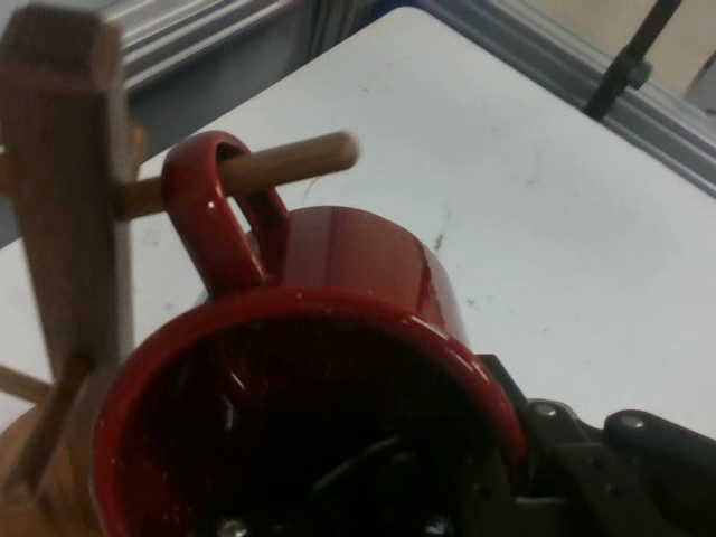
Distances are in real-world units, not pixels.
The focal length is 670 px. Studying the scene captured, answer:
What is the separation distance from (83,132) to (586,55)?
2.792ft

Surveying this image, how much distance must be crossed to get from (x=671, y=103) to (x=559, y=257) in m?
0.415

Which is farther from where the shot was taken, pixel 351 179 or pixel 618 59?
pixel 618 59

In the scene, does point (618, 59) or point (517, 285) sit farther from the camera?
point (618, 59)

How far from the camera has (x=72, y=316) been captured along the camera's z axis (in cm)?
18.7

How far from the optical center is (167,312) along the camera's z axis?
1.553 ft

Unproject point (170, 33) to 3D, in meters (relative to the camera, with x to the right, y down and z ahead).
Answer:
(-0.181, -0.226, 0.656)

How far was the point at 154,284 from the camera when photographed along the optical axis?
48.3cm

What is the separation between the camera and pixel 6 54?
0.135m

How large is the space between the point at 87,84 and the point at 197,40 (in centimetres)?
58.7

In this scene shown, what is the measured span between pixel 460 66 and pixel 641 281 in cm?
30.4

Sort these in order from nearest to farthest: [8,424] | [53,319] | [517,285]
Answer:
[53,319] → [8,424] → [517,285]

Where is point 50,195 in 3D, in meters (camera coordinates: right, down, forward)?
(-0.071, -0.017, 0.157)

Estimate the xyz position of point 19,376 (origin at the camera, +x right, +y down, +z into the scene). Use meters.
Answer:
(-0.135, 0.043, 0.272)

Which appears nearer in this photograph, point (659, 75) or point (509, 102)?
point (509, 102)

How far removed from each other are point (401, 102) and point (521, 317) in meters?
0.262

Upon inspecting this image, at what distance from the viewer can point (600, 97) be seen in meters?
0.844

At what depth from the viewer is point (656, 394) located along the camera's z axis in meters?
0.536

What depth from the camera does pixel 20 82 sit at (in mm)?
135

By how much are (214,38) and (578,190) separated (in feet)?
1.307

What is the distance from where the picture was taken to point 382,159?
0.623m

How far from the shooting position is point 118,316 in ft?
0.627

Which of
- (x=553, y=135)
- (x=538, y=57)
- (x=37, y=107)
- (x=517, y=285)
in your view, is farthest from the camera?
(x=538, y=57)
